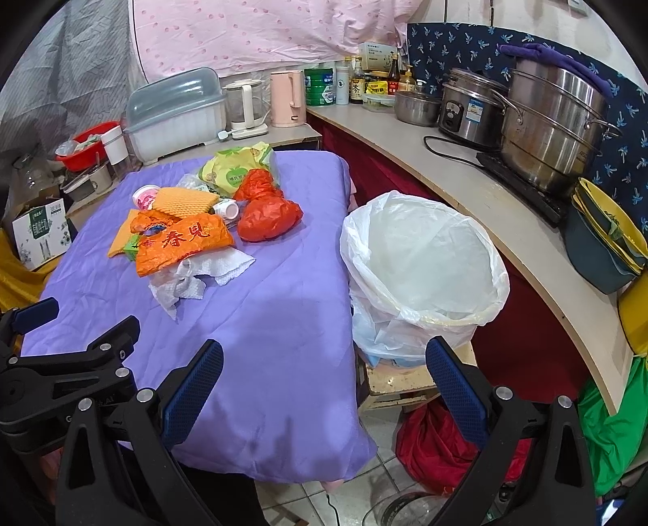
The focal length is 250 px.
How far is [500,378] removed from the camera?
0.478 metres

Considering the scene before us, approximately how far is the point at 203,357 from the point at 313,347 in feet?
0.639

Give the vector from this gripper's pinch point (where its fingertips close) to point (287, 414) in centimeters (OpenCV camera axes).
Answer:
(-4.0, 10.8, 9.4)

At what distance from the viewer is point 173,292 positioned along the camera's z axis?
29.2cm

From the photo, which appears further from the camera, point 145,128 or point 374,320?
point 145,128

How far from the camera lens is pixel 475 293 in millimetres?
375

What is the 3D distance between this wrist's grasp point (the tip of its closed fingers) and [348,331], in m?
0.172

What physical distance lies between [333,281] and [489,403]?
0.931 ft

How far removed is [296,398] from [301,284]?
0.494 feet

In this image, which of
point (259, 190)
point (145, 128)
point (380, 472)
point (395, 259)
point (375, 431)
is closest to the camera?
point (259, 190)

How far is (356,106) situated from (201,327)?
110.1cm

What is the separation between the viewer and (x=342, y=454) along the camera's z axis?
0.204 meters

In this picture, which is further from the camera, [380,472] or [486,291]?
[380,472]

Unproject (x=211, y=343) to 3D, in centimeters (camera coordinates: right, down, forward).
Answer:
(-5.1, 3.2, 10.1)

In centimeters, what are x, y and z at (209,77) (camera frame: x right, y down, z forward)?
(-43.3, -72.2, 64.4)

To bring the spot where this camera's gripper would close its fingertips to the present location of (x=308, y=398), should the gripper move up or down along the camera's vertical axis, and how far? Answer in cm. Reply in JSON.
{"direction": "down", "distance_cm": 9.5}

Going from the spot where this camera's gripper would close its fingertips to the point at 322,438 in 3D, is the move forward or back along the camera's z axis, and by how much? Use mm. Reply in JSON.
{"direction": "forward", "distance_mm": 81}

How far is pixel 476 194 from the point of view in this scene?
1.438ft

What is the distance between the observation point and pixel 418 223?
1.435 feet

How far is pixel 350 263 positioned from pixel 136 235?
0.376 m

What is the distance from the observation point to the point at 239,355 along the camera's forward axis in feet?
0.859

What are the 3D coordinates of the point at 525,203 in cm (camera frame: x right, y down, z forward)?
(47.4, -16.2, 43.9)

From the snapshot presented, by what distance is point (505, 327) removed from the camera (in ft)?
1.379

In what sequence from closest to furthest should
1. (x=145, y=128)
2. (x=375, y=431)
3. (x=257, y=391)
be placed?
(x=257, y=391) < (x=145, y=128) < (x=375, y=431)

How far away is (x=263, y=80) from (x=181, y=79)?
387mm

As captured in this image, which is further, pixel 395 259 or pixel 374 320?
pixel 395 259

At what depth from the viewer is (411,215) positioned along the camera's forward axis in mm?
429
